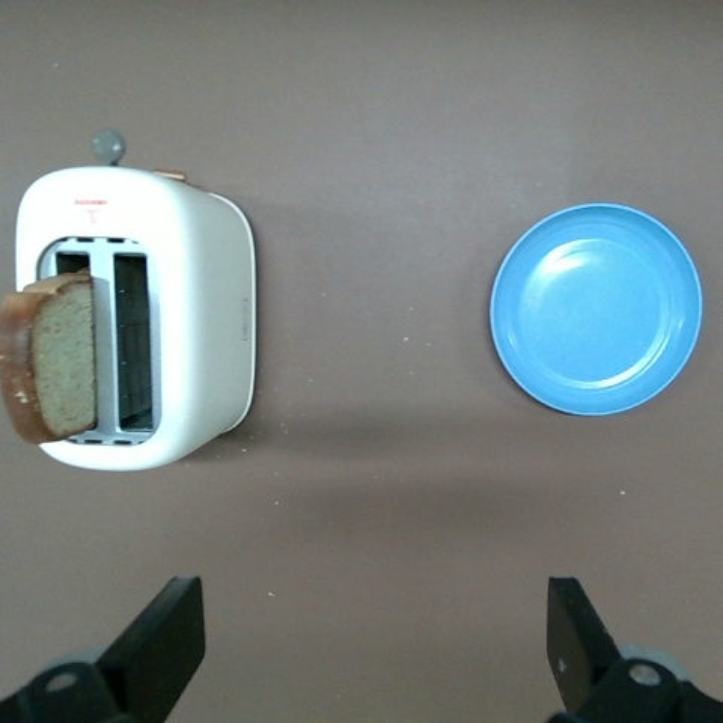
Does the left side of the frame lie nearer to the toaster than the right side does?
yes

Taking max over x of the image's centre point and the toaster, which would be picked, the centre or the object?
the centre

